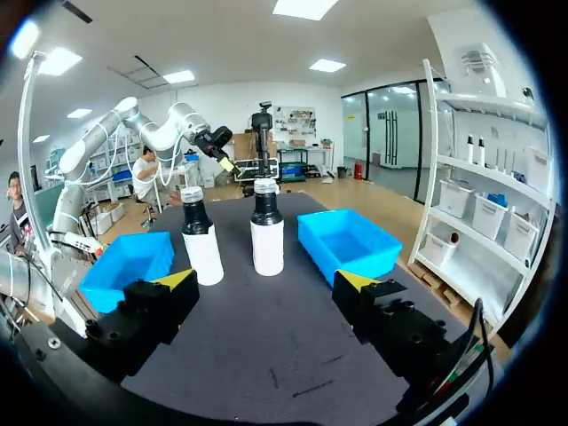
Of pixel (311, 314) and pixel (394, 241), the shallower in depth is pixel (311, 314).
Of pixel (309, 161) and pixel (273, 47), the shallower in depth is pixel (273, 47).
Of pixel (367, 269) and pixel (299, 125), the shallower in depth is pixel (367, 269).
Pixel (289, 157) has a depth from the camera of 4.39 m.
